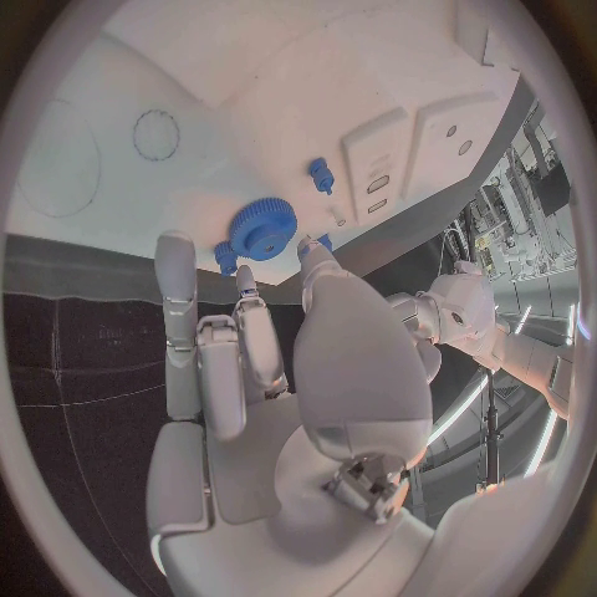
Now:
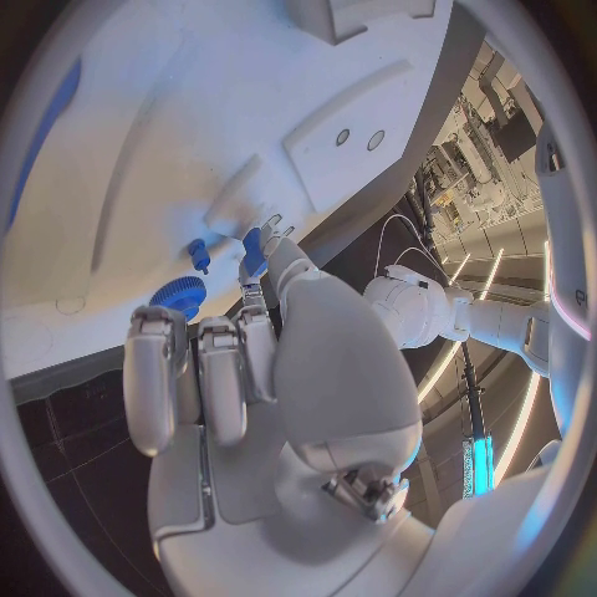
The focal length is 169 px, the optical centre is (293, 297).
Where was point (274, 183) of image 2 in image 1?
[401, 143]
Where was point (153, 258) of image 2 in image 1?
[282, 146]
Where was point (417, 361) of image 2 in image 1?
[434, 400]
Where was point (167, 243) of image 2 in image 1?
[304, 138]
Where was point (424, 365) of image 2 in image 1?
[441, 406]
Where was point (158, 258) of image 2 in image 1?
[286, 150]
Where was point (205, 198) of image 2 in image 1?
[359, 117]
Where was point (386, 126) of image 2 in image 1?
[473, 138]
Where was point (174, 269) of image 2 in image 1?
[286, 181]
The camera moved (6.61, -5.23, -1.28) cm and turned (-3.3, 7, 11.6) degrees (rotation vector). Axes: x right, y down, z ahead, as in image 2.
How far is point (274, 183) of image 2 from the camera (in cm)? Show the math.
Match in image 1: (401, 143)
Lens distortion: too large to triangulate
Depth ≈ 11.1 cm
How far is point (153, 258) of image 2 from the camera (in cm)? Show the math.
Match in image 1: (282, 146)
Lens distortion: too large to triangulate
Depth ≈ 9.3 cm
